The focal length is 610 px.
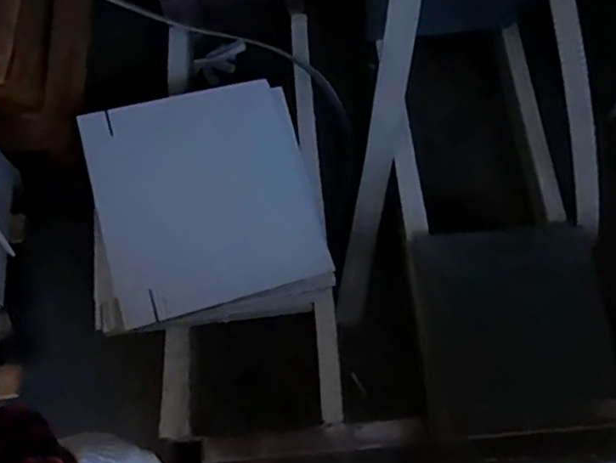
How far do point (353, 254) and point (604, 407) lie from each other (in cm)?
53.2

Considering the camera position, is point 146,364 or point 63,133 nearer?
point 146,364

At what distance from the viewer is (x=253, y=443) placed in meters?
1.018

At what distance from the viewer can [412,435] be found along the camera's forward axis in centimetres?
101.9

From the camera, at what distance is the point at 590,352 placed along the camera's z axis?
1187mm

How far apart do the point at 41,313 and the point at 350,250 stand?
0.654 metres

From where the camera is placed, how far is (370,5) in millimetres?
1173

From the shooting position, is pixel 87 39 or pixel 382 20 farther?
pixel 87 39

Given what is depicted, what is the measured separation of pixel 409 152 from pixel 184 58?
50.2cm

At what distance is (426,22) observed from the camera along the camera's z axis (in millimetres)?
1248

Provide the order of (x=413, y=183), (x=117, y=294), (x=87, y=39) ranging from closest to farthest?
(x=117, y=294) < (x=413, y=183) < (x=87, y=39)

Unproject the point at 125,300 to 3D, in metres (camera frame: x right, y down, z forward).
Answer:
(-0.301, 0.114, 1.011)

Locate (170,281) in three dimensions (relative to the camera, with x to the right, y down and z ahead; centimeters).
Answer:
(-23.6, 8.6, 105.1)

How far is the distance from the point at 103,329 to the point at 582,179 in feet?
2.855

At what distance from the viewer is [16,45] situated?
1.015 meters

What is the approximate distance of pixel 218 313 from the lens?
104.2 centimetres

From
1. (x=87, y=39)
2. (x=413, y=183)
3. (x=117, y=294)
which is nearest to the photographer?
(x=117, y=294)

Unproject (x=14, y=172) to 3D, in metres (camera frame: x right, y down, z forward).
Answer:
(-0.593, -0.118, 1.236)

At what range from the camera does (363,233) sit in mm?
1255

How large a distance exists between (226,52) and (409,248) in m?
0.668

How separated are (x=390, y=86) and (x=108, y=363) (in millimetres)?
719

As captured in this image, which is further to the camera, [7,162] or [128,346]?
[7,162]

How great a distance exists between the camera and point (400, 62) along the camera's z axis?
3.630ft
